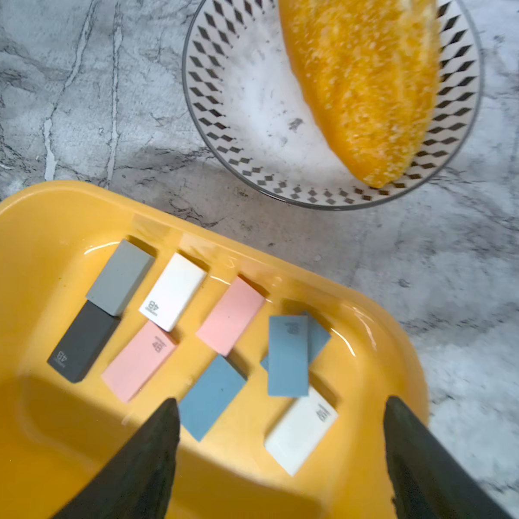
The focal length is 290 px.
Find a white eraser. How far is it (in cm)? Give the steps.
Pixel: (300, 429)
Edge pixels: (283, 416), (318, 444)
Size in pixels = √((318 - 283)² + (444 - 416)²) = 45 px
Real size ≈ 2.6 cm
Depth = focal length × real size / size in pixels = 290 × 2.6 / 45 = 16.8 cm
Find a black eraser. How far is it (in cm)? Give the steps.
Pixel: (90, 330)
Edge pixels: (66, 331), (99, 352)
Size in pixels = √((99 - 66)² + (352 - 331)²) = 39 px
Real size ≈ 2.7 cm
Depth = focal length × real size / size in pixels = 290 × 2.7 / 39 = 20.1 cm
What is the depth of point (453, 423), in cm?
19.2
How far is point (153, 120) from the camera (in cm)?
25.0
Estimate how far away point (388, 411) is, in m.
0.094
